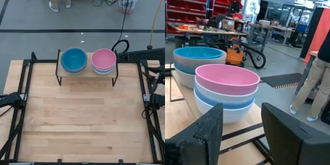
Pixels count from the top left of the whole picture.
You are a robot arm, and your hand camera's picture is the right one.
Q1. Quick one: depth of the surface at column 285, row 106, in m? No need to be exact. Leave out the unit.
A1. 2.43

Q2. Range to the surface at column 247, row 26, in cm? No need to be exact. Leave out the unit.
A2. 407

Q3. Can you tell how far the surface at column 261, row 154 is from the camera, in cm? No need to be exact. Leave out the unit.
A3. 48

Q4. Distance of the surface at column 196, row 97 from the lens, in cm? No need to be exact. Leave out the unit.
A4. 31

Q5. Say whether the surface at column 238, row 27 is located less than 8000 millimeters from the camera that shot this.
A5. Yes.

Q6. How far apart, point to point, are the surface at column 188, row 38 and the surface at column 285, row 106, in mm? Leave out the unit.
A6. 2347

